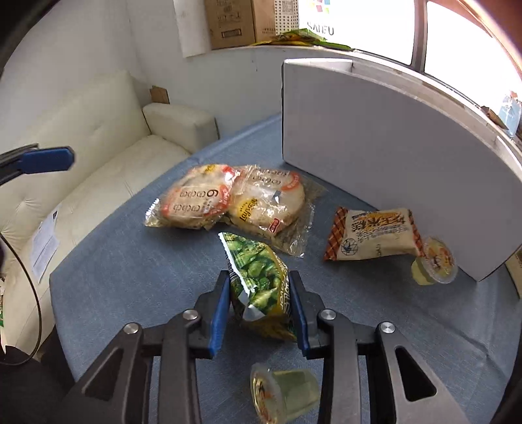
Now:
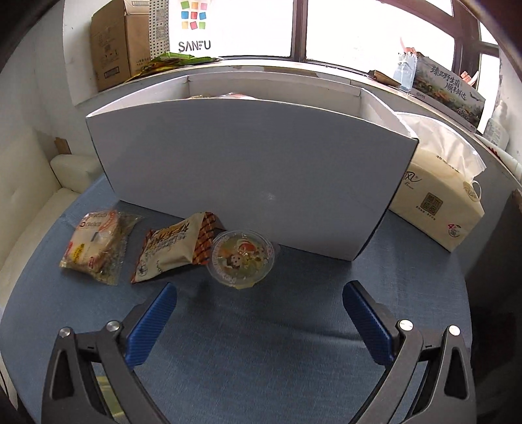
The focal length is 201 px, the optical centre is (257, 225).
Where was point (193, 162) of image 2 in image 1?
[424, 165]
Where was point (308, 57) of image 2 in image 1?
[426, 71]
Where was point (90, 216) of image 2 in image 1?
[258, 170]
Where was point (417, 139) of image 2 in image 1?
out of view
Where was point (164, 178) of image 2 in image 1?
[380, 163]
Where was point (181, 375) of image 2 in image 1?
hidden
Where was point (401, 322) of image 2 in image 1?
on the gripper
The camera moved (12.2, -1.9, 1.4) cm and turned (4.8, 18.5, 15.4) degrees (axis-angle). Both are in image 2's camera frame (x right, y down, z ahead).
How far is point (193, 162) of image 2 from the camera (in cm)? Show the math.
Match in image 1: (424, 165)
Lens distortion: too large to triangulate
Estimated depth ≈ 13.9 cm
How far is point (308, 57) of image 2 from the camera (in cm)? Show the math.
Match in image 1: (426, 71)
Lens distortion: too large to triangulate
Estimated depth ≈ 59.7 cm
